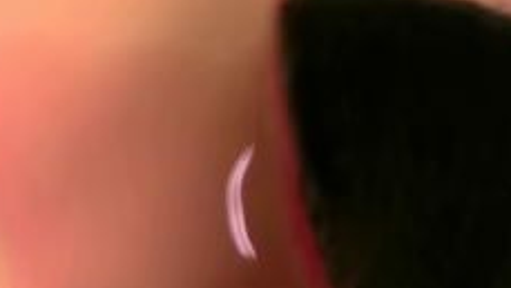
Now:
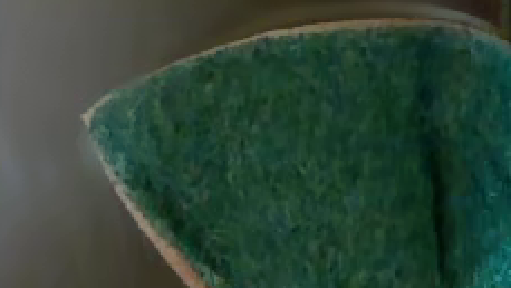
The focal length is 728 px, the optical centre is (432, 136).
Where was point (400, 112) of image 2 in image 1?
moved
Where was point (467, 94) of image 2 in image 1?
moved
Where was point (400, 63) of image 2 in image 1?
moved
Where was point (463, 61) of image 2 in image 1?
moved
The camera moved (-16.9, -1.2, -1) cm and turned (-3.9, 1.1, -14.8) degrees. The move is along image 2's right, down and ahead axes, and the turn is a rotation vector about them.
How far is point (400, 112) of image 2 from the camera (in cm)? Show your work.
Match in image 1: it moved, so can't triangulate
Depth by eye: about 8.0 cm
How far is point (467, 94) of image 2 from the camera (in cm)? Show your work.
Match in image 1: it moved, so can't triangulate
Depth by eye: about 8.0 cm
